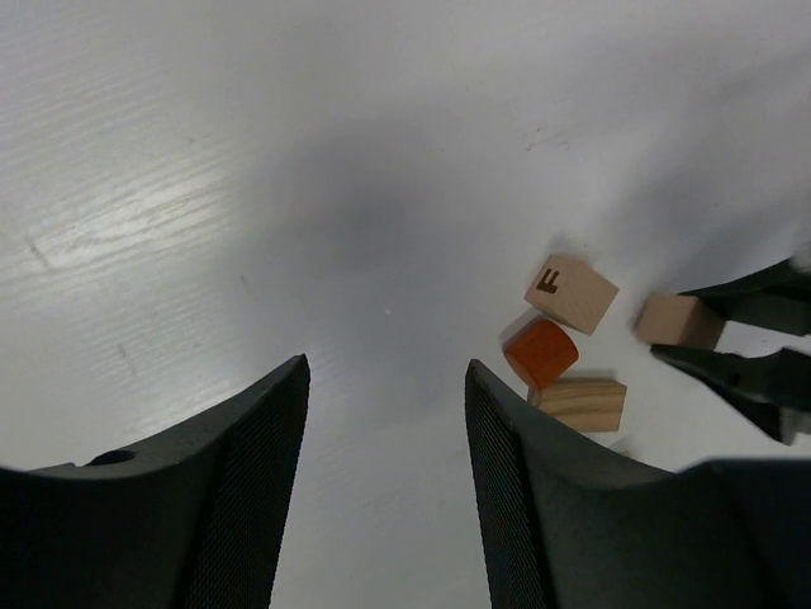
Operator: Hey, is the tan cube @ x=570, y=291 more than 7.9 centimeters away from the gripper's fingertips if you measure in a straight line?
Robot: yep
Operator: Could you check whether the gripper is right or left of the reddish-brown block @ x=541, y=352 in this image?
Robot: left
Operator: Does pushing the gripper 4 centimeters ahead make its fingertips overshoot the reddish-brown block @ x=541, y=352?
Robot: nope
